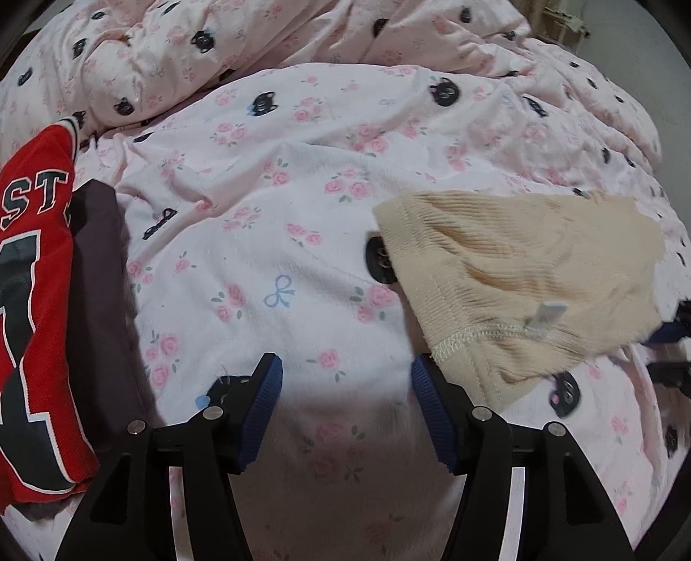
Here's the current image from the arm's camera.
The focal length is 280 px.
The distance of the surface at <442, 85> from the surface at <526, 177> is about 0.118 m.
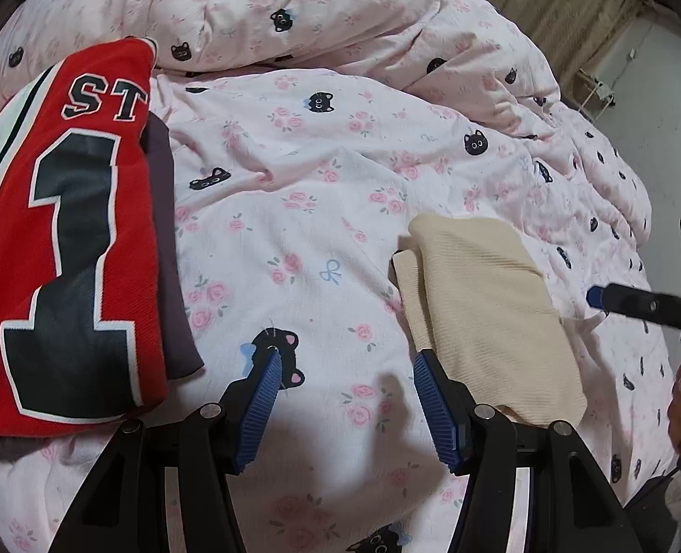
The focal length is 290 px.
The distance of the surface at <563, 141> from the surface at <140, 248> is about 0.540 m.
